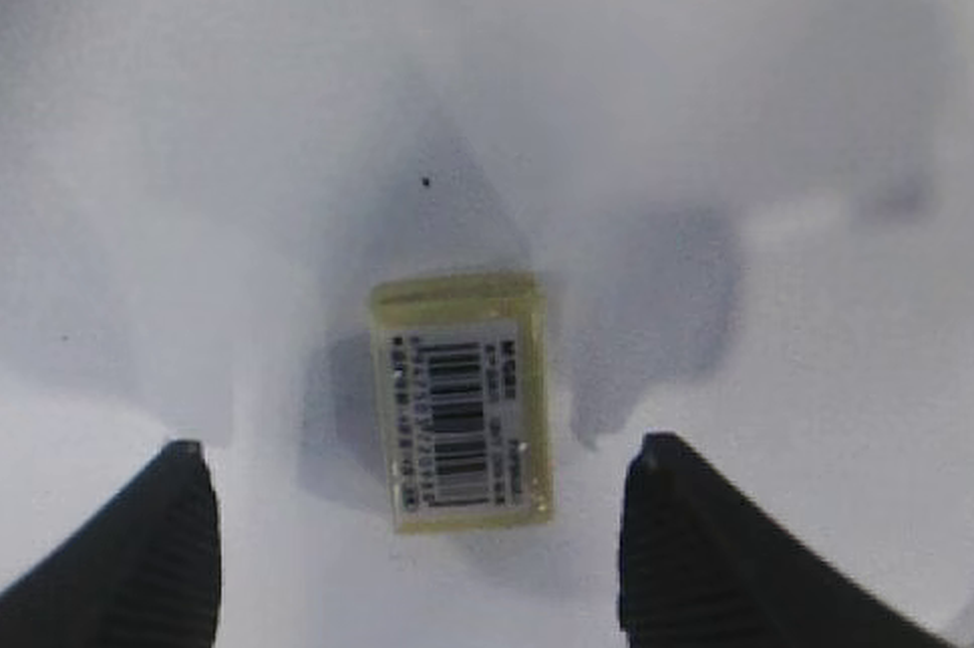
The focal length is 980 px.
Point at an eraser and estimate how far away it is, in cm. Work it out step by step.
Position in the image: (459, 397)
Edge pixels: (454, 274), (472, 527)
Size in the image = sqrt((472 - 454)^2 + (527 - 274)^2) = 254 px
True size: about 3.3 cm
Depth = focal length * true size / size in the image = 980 * 3.3 / 254 = 12.7 cm
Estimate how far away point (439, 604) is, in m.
0.146
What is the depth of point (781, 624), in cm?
7.8
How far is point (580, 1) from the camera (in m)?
0.127
